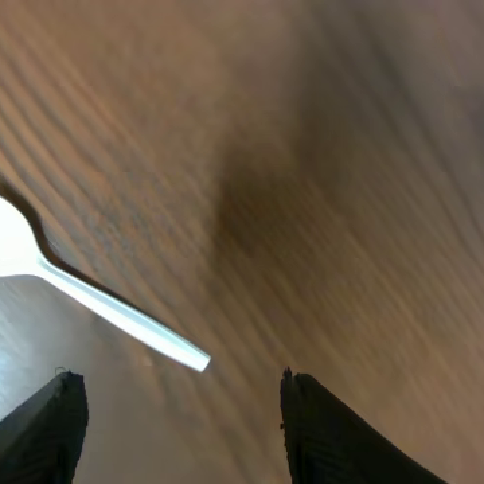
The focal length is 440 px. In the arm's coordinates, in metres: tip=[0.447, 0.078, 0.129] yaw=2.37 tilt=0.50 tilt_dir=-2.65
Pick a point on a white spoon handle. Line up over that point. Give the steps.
White spoon handle: pixel (129, 320)
Going straight down, the gripper lands at: (135, 310)
Gap right in the picture ≈ -0.003 m
Gap up in the picture ≈ -0.006 m
Picture right, in the arm's axes = (cos(yaw), sin(yaw)) = (cos(2.37), sin(2.37)) = (-0.717, 0.697)
Picture up, in the arm's axes = (-sin(yaw), cos(yaw)) = (-0.697, -0.717)
Move = gap right × picture right + gap up × picture up = -0.003 × (-0.717, 0.697) + (-0.006) × (-0.697, -0.717) = (0.006, 0.002) m
Goal = tip + move = (0.447, 0.078) + (0.006, 0.002) = (0.453, 0.080) m
Length of the move = √(0.006² + 0.002²) = 0.006 m
Lined up before the move (within 0.02 m)? 0.006 < 0.02, so yes
